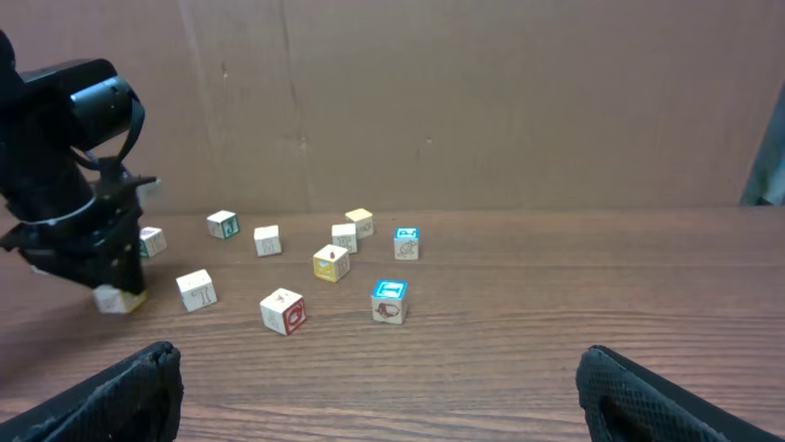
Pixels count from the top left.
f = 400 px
**Question:** To get the bee cube at pixel (388, 301) over to the dotted cube at pixel (198, 292), would it have to go right or left in the image?
**Answer:** Left.

**Question:** Would the fingertips undershoot the level of the bee cube at pixel (388, 301) were the gripper moved 45cm forward along its axis? (yes/no)
**Answer:** No.

**Question:** Can you tell me which way the gripper should slide sideways to line up with the wooden cube at pixel (282, 307)?
**Answer:** Left.

**Question:** After a forward step of 21cm, would the gripper's fingertips sit beyond the dotted cube at pixel (198, 292)? (yes/no)
**Answer:** No.

